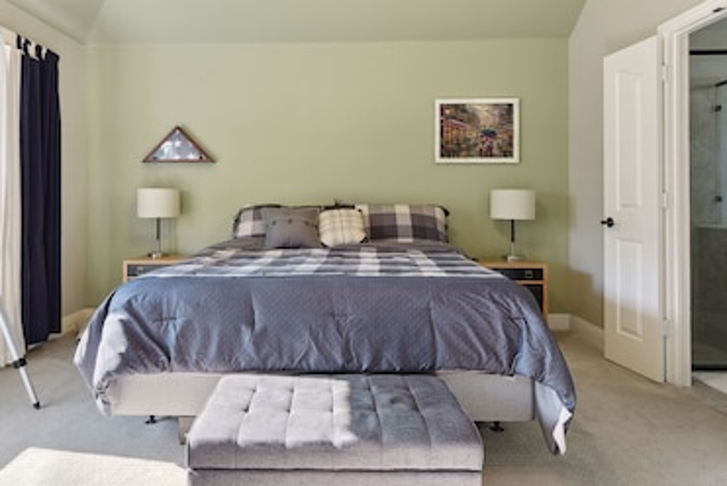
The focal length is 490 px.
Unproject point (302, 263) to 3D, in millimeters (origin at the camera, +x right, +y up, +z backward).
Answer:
(-359, -100, -2713)

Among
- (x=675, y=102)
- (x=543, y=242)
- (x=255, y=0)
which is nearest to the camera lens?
(x=675, y=102)

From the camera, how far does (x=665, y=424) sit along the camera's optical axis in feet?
8.57

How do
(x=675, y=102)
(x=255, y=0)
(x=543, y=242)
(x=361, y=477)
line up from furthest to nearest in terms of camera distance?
1. (x=543, y=242)
2. (x=255, y=0)
3. (x=675, y=102)
4. (x=361, y=477)

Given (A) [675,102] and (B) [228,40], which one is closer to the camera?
(A) [675,102]

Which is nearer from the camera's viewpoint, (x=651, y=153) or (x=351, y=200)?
(x=651, y=153)

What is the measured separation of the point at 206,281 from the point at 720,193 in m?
4.11

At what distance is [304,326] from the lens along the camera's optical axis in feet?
6.73

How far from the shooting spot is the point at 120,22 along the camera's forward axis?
3.64 metres

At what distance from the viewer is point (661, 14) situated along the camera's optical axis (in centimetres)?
301

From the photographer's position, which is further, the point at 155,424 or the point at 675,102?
the point at 675,102

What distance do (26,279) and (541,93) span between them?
418 cm

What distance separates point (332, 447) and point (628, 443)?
5.19 feet

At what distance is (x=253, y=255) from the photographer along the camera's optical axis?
3.04 metres

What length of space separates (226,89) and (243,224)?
4.01 feet

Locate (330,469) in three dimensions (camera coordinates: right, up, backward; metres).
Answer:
(-0.11, -0.64, -1.47)

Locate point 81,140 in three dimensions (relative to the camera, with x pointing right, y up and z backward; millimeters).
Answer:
(-2428, 886, -3849)

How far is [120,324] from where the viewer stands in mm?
2002

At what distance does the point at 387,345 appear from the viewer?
2.08m

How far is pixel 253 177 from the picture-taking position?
408 cm

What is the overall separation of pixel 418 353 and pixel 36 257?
2710mm

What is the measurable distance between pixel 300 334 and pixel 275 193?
89.9 inches

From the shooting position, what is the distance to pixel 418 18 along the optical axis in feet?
12.5
